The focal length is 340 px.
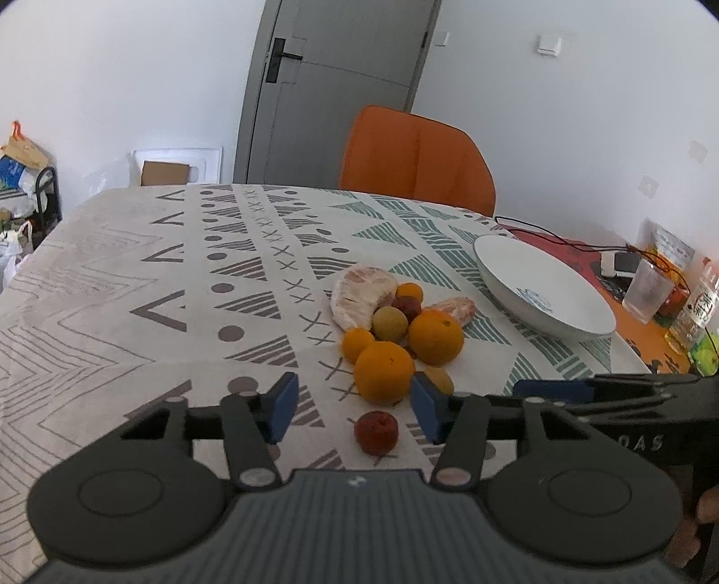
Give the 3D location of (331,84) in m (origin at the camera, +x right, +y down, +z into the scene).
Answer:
(-0.124, -1.077, 1.413)

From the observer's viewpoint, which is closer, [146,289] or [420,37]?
[146,289]

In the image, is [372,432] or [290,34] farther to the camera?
[290,34]

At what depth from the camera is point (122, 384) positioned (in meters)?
0.16

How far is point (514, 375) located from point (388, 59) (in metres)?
1.76

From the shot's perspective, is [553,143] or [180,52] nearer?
[553,143]

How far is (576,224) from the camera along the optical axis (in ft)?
2.83

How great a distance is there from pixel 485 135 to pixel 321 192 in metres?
1.02

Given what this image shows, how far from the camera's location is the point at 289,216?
1.311ft

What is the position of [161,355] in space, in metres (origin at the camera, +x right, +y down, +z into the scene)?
(-0.125, 0.035, 0.187)

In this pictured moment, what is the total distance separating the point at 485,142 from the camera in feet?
3.89

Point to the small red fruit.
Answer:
(376, 433)

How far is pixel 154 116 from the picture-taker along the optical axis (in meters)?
1.19

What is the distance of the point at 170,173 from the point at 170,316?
1493 mm

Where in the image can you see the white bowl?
(579, 329)

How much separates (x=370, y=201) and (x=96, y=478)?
51.9cm

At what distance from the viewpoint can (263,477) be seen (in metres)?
0.06

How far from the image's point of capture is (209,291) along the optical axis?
247 mm

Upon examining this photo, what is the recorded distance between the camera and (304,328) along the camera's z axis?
24.5 cm
